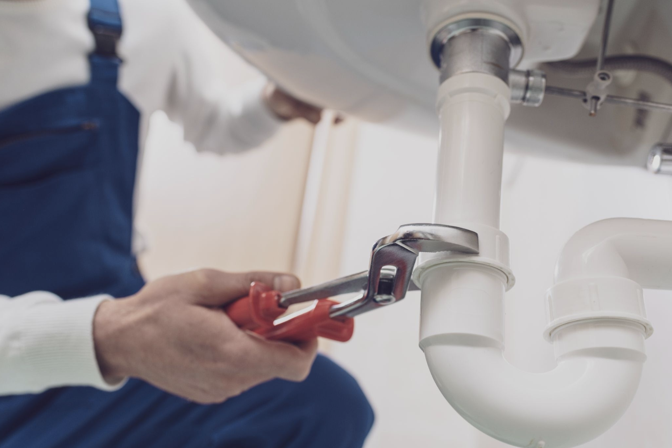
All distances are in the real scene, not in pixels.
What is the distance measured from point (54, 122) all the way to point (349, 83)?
1.17 ft

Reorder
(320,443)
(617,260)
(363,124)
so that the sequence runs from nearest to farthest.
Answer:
(617,260)
(320,443)
(363,124)

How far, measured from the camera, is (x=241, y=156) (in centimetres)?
112

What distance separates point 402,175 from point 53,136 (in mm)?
521

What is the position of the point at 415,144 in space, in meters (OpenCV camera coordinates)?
(0.14, -0.13, 0.88)

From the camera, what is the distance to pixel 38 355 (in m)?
0.41

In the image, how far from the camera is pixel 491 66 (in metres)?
0.27

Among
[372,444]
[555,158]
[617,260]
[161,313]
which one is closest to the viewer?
[617,260]

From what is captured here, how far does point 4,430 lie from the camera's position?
488 millimetres

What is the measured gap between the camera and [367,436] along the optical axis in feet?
1.98

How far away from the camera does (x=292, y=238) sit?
1129mm

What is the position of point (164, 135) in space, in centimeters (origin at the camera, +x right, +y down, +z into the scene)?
(-39, -20, 118)

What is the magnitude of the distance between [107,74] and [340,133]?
600mm

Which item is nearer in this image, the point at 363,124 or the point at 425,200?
the point at 425,200

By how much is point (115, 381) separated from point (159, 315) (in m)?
0.09

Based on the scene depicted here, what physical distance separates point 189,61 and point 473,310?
2.09ft

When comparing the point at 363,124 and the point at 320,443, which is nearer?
the point at 320,443

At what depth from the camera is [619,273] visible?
0.25 metres

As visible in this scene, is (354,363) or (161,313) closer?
(161,313)

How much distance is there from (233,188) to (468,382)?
38.1 inches

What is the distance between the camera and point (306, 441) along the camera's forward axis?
1.84 ft

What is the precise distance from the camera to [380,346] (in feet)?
2.58

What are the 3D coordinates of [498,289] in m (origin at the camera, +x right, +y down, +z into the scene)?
(0.08, 0.03, 0.24)
